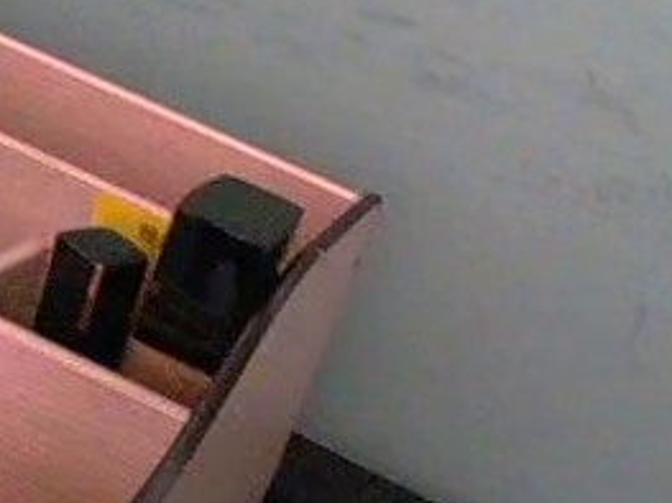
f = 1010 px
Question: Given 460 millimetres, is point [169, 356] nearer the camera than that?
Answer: yes

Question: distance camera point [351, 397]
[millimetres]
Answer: That's 449 millimetres.

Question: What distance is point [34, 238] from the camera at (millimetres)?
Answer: Roughly 313 millimetres.

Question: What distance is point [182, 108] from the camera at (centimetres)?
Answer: 43.9 centimetres from the camera.

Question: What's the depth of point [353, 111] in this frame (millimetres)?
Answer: The camera is 415 millimetres from point [353, 111].

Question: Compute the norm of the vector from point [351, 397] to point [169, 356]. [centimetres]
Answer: roughly 19.5 centimetres

